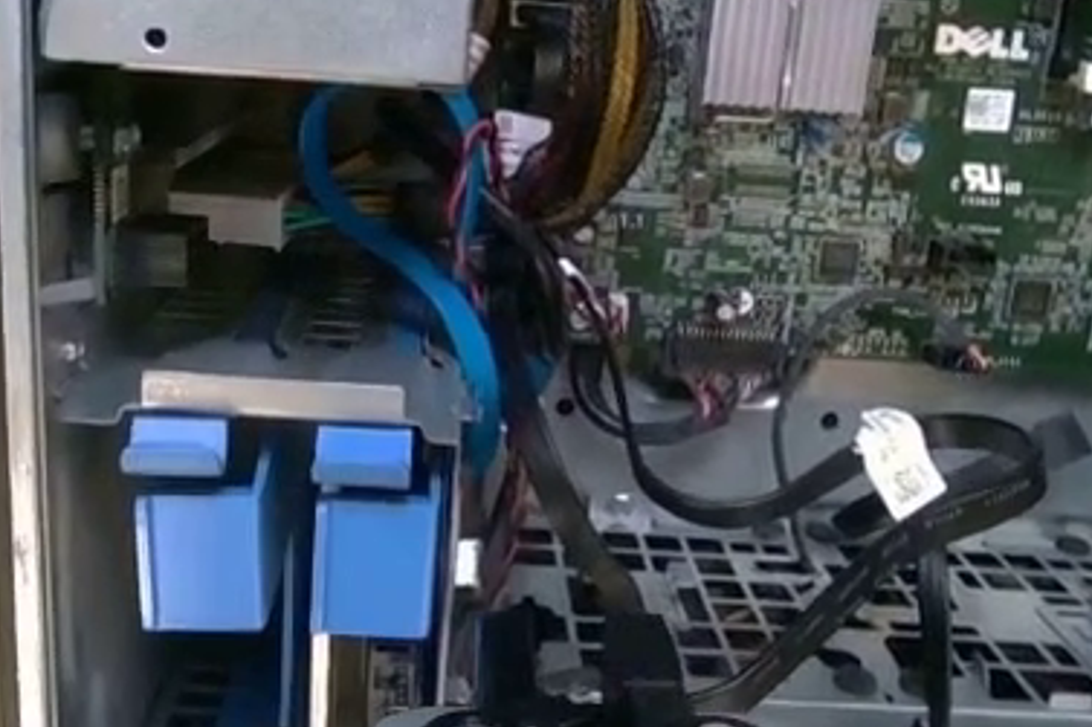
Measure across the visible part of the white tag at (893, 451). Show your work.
True size ≈ 2.1 cm
Edges: (873, 408), (920, 508)
Size in the image = sqrt((920 - 873)^2 + (508 - 408)^2) = 110 px
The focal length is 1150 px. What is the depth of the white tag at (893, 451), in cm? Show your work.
Distance from the camera = focal length * true size / size in the image = 1150 * 2.1 / 110 = 22.0 cm
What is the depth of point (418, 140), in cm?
24.5
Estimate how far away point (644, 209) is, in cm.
32.0
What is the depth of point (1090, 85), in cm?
29.3
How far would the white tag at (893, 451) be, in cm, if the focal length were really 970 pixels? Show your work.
Distance from the camera = focal length * true size / size in the image = 970 * 2.1 / 110 = 18.5 cm
